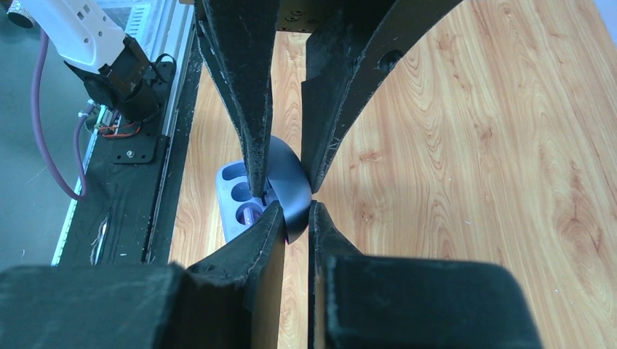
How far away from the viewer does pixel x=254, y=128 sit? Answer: approximately 11.3 cm
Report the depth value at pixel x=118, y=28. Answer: approximately 37.6 cm
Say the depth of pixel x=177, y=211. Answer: approximately 45.3 cm
